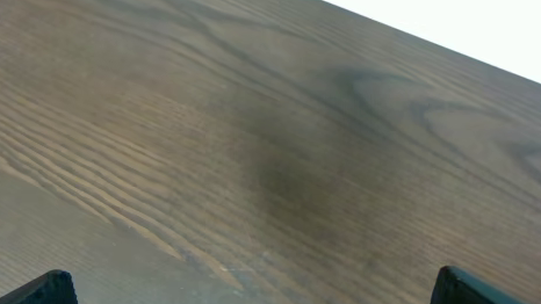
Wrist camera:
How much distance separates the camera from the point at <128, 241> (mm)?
approximately 338mm
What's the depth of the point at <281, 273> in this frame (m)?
approximately 0.341m
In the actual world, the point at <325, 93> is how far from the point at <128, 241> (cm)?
approximately 25.5cm
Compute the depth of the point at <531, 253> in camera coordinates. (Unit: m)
approximately 0.371m
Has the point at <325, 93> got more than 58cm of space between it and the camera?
nope
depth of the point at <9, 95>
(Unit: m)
approximately 0.386m
